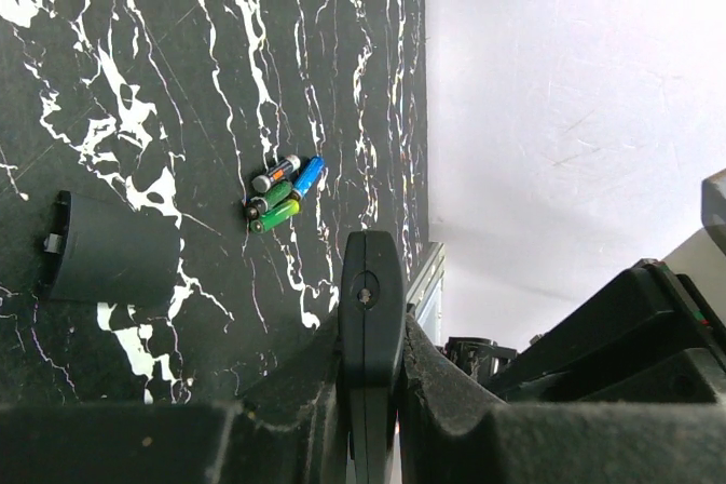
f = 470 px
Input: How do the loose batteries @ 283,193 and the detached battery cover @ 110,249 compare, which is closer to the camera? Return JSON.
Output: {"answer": "detached battery cover"}
